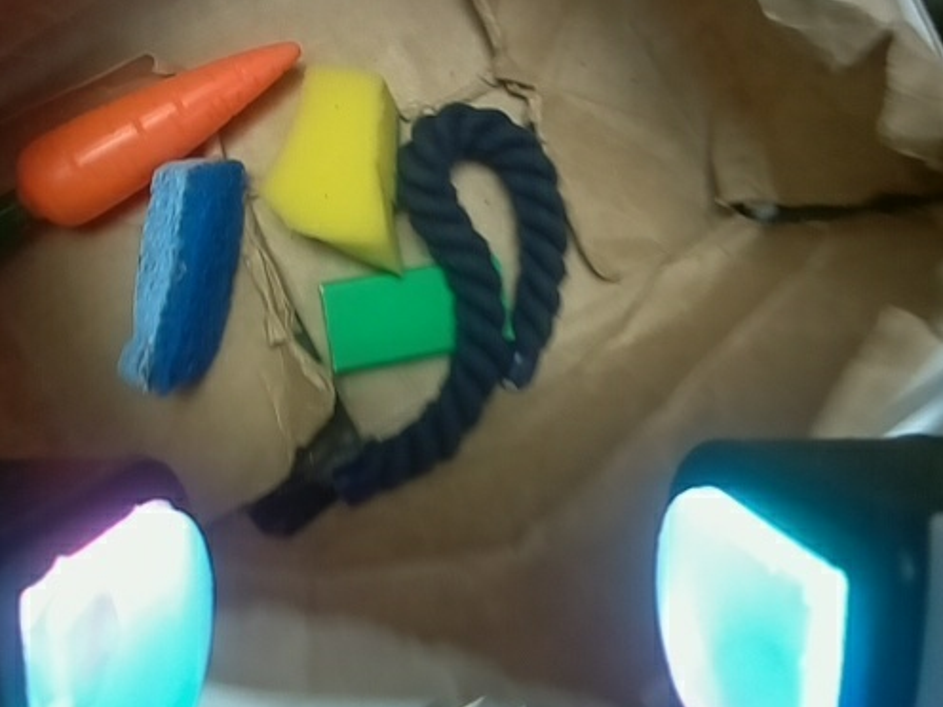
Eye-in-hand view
**How long is the blue sponge in reality in mm? A rough figure will do.**
71 mm

**If you measured straight from the orange carrot at [80, 170] to the blue sponge at [194, 221] with a ruler, what would you get in mm? A rough figure will do.**
37 mm

**To grasp the blue sponge, what opening width is needed in mm? A rough figure will do.**
30 mm

**please estimate depth for the blue sponge
Measure in mm. A rough figure will do.**
187 mm

